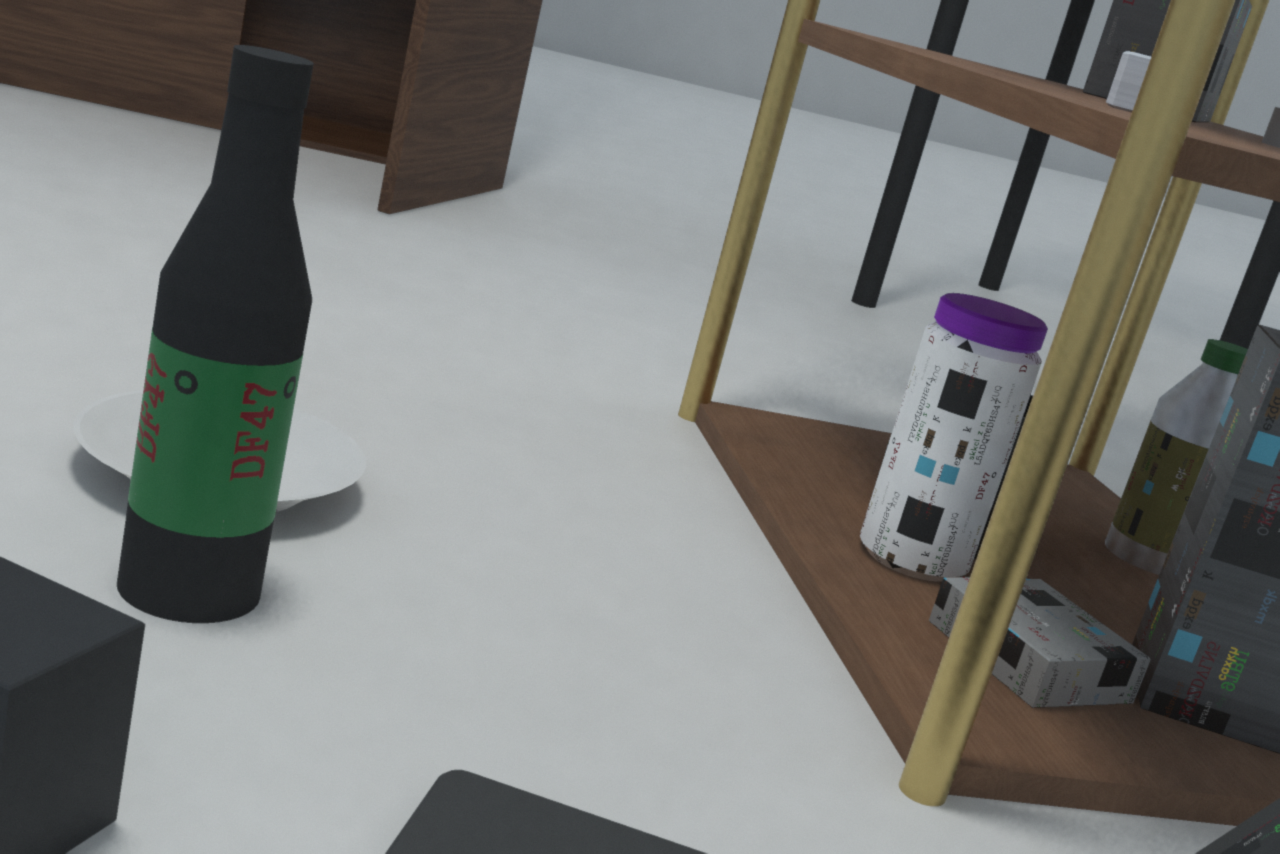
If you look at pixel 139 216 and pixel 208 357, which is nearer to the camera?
pixel 208 357

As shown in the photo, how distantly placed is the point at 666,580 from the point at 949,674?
0.202 m

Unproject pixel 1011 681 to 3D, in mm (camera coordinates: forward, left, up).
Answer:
(685, -179, -123)

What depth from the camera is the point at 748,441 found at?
95.5 centimetres

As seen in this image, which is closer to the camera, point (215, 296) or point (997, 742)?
point (215, 296)

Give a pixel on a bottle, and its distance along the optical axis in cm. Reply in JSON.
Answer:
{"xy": [223, 364], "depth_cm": 55.3}

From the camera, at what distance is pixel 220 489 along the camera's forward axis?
0.572m

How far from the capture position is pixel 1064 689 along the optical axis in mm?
677

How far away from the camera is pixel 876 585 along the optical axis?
77.0cm

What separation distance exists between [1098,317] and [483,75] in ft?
3.622

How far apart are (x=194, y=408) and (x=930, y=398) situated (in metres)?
0.392

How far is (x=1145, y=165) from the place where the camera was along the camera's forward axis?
0.511 meters

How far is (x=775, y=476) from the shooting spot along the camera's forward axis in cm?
90.1

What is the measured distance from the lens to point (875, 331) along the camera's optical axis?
4.772ft

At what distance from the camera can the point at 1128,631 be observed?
0.797 m

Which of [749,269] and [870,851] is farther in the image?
[749,269]

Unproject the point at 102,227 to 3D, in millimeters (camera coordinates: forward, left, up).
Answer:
(1120, 423, 157)

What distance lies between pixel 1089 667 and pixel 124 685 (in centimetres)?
44.5
